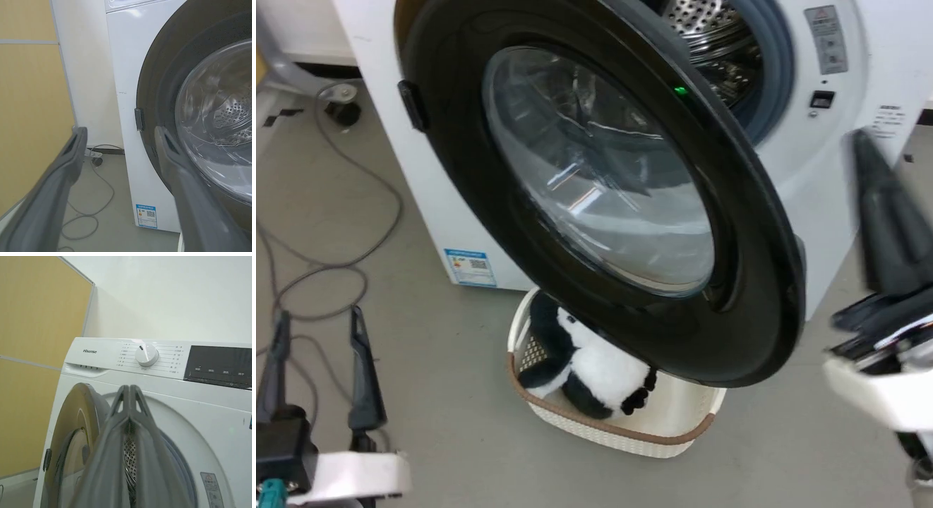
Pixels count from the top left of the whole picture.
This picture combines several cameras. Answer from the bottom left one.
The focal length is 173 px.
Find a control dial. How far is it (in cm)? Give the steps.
Position in the image: (147, 354)
Endpoints: (138, 363), (155, 346)
Span in pixels = √((155 - 138)² + (363 - 346)²) = 24 px
Real span ≈ 6.2 cm
Distance = focal length × real span / span in pixels = 173 × 6.2 / 24 = 44.7 cm
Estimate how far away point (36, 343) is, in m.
1.105
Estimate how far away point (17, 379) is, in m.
1.017
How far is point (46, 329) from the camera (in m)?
1.156
